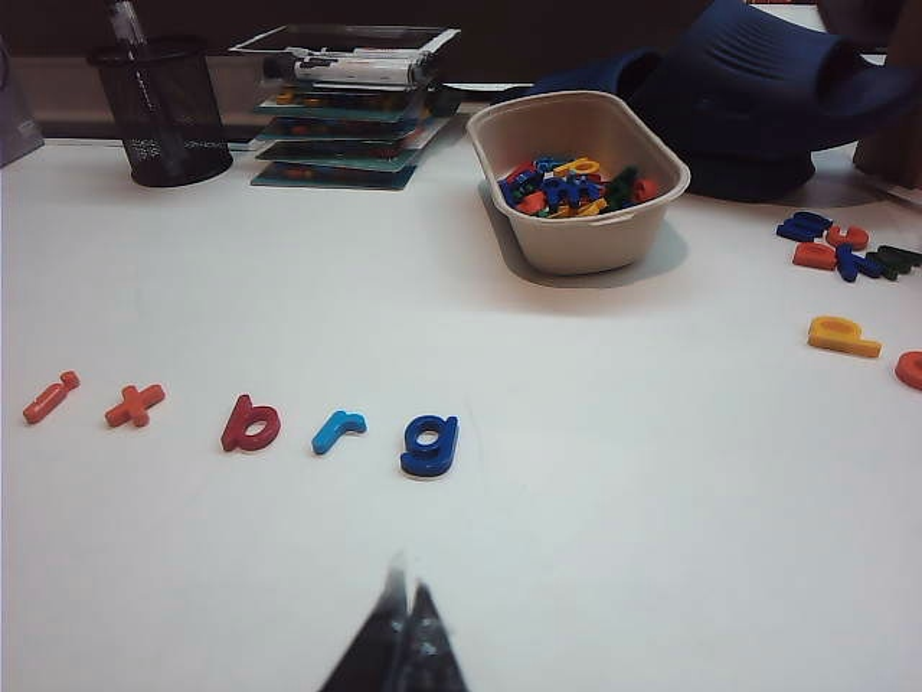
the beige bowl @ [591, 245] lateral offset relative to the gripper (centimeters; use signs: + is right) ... +7.3
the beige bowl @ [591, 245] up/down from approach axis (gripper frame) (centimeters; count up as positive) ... -6.6
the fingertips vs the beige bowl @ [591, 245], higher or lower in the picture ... lower
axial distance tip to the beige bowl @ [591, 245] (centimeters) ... 28.7
